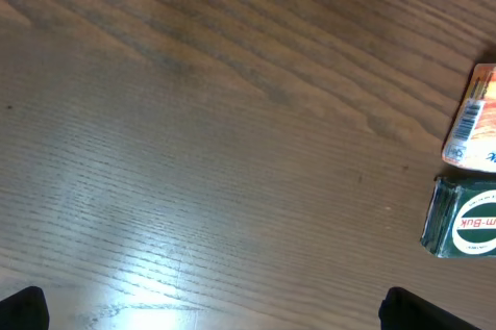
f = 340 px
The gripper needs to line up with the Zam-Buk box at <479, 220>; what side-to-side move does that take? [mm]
Right by 211 mm.

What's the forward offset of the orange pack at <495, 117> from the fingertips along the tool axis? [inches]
6.4 in.

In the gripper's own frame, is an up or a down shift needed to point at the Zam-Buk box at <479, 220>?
Down.

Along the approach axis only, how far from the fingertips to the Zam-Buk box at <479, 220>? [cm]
15.5 cm.

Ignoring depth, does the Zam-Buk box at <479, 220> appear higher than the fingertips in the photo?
Yes.

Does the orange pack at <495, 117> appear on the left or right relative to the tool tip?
Right.

